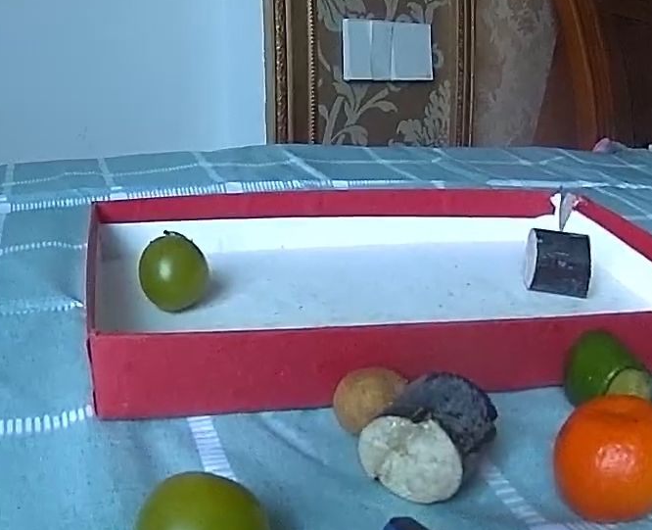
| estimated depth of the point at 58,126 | 87.0 cm. |
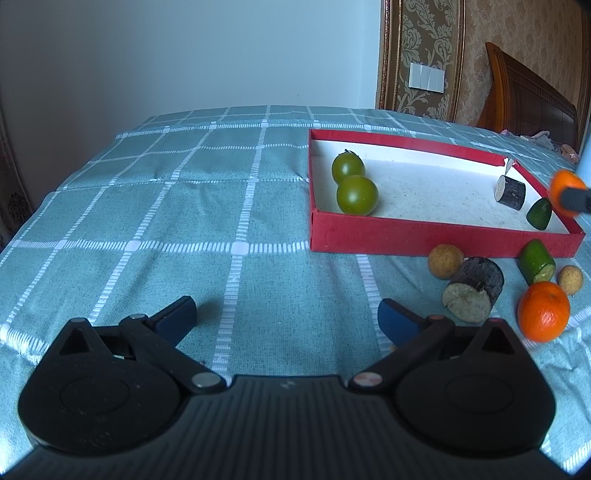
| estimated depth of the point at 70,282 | 15.9 cm. |
